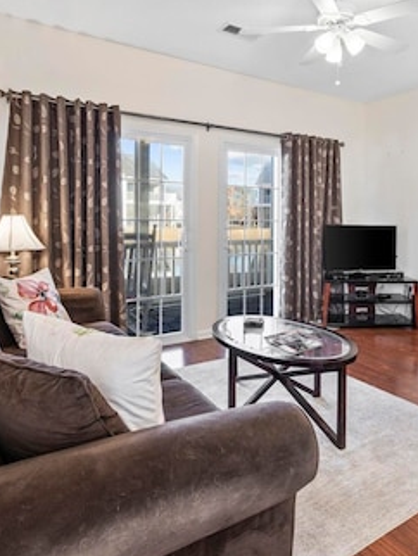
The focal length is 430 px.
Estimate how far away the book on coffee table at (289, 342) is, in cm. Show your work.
Endpoints: (265, 341), (322, 341)
Physical size ≈ 32.0 cm
Size in pixels = 322 - 265 = 57 px
Distance = focal length * physical size / size in pixels = 430 * 32.0 / 57 = 241.4 cm
